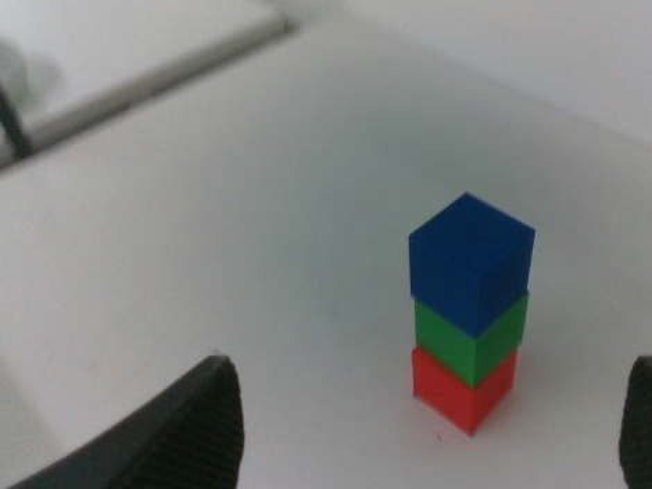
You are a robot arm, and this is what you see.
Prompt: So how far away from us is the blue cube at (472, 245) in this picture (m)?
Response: 0.339

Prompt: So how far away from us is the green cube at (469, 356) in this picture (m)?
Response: 0.364

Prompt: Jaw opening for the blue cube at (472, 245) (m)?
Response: 0.072

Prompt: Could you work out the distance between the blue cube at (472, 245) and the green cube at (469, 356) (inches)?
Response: 2.7

